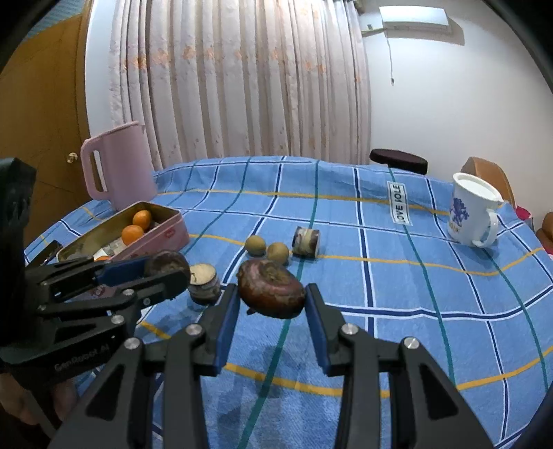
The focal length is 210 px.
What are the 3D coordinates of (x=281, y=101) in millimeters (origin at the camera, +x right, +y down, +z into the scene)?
(82, -934, 1243)

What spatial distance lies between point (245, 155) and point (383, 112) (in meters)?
1.84

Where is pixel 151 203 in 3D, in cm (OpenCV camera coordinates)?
(-20.6, -5.7, 32.4)

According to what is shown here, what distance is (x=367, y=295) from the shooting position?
187mm

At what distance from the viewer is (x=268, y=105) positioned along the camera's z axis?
4.155ft

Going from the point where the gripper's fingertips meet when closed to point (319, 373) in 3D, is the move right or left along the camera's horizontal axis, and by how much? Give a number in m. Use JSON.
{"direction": "right", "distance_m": 0.036}

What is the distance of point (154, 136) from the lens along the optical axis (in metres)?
0.90

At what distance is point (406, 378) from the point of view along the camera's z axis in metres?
0.05

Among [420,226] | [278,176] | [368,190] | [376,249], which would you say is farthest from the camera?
[278,176]

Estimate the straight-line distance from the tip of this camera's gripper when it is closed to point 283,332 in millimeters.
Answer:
58

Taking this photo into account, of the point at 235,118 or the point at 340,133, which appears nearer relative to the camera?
the point at 235,118

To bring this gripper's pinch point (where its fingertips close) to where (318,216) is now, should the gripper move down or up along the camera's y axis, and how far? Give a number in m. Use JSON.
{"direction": "up", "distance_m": 0.068}

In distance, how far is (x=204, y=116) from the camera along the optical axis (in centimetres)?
103.8

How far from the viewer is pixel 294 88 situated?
1.28 m

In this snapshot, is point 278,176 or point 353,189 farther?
point 278,176

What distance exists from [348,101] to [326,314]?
227.3cm

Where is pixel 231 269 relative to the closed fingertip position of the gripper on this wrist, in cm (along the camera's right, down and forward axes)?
(-4.6, 0.2, 10.9)

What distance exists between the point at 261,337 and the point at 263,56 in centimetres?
157.6

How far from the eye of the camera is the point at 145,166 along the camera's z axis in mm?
454

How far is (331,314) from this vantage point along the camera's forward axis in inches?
3.37

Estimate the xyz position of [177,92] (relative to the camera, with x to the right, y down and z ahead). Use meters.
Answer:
(-0.514, -0.802, 0.889)

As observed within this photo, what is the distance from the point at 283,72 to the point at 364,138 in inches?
52.10

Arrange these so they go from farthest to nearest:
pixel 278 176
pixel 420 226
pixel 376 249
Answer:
pixel 278 176
pixel 420 226
pixel 376 249

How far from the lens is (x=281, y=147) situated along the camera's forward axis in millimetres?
1408

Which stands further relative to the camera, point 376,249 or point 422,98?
point 422,98

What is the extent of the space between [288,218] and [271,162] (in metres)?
0.17

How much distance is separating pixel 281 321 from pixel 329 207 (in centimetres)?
23.2
